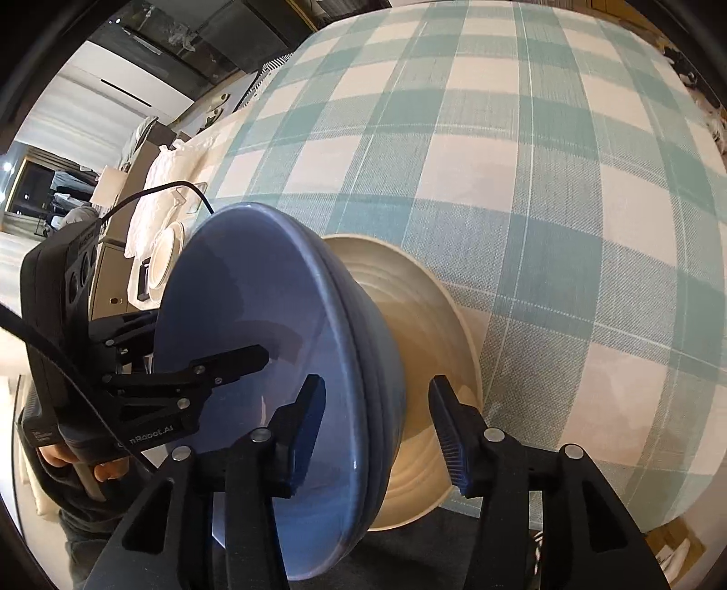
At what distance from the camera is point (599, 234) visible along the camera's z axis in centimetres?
16.1

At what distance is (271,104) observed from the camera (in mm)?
340

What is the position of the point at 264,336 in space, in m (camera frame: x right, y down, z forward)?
(-0.070, 0.012, 0.168)

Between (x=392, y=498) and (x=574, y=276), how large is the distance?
0.206 m

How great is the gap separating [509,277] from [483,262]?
2.3 cm

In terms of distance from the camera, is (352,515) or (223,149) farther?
(223,149)

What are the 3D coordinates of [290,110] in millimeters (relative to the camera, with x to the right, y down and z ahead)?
(-126, -304, 316)

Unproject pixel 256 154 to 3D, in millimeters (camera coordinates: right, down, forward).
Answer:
(-172, -235, 330)

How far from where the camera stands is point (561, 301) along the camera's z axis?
174 millimetres

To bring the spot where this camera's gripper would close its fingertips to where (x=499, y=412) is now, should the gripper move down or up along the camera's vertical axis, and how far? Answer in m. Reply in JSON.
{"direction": "down", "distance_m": 0.035}

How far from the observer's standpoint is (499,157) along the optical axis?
0.198 m

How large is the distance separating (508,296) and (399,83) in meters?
0.274

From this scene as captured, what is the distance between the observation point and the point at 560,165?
0.175 meters

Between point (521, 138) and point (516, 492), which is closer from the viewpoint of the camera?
point (516, 492)

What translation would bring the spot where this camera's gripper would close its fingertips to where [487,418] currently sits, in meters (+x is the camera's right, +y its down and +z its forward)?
(0.083, 0.040, 0.061)

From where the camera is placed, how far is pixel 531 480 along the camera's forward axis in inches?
2.50

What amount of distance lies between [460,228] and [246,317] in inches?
6.72

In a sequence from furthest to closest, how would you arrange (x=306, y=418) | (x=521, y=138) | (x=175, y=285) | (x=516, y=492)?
(x=521, y=138) > (x=175, y=285) > (x=306, y=418) > (x=516, y=492)

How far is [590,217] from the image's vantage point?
16.5 cm

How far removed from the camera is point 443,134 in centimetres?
22.0

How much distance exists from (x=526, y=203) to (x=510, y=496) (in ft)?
0.688

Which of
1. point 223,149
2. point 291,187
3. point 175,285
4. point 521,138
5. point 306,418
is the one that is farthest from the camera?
point 223,149

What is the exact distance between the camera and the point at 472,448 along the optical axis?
7.4 centimetres

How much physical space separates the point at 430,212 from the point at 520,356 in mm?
135

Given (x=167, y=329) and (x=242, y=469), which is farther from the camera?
(x=167, y=329)

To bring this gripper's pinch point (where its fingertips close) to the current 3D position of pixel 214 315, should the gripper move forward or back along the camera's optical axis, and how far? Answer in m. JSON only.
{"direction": "forward", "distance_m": 0.030}

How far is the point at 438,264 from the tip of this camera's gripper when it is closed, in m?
0.126
